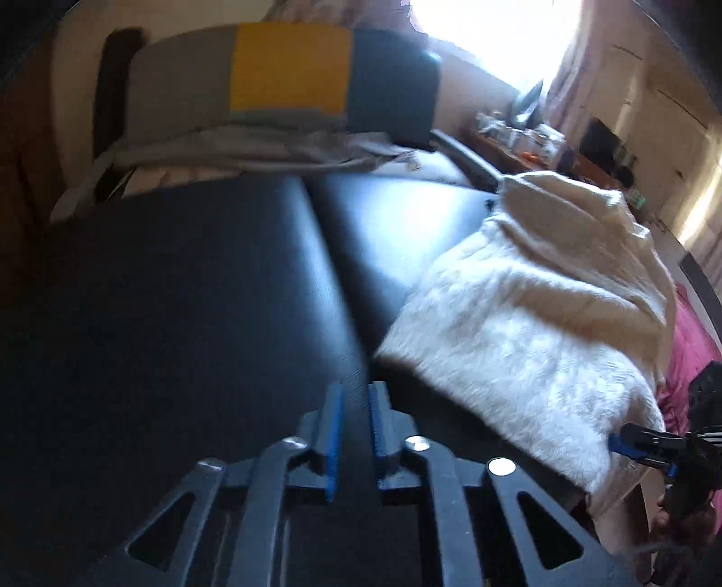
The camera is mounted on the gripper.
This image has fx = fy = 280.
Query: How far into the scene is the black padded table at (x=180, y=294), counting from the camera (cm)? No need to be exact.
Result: approximately 22 cm
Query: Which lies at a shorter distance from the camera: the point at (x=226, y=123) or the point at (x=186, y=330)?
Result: the point at (x=186, y=330)
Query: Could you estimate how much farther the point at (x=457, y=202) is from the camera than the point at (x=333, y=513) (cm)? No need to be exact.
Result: approximately 32 cm
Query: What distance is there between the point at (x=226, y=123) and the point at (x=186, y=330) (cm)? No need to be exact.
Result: approximately 73 cm
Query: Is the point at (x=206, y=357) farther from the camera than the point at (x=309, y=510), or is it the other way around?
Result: the point at (x=206, y=357)
